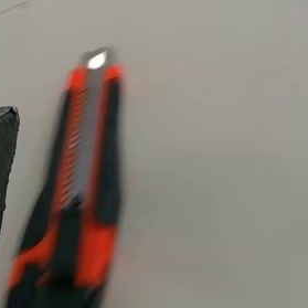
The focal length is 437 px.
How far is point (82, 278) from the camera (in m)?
0.158
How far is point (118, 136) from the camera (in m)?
0.206
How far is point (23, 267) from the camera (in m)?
0.167
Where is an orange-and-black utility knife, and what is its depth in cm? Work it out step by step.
Pixel: (73, 204)
Edges: (43, 189), (119, 210)
Span in the image = √((119 - 43)² + (210 - 189)²) = 79 px
Actual span ≈ 3.5 cm
Distance = focal length · actual span / span in the image = 437 · 3.5 / 79 = 19.4 cm
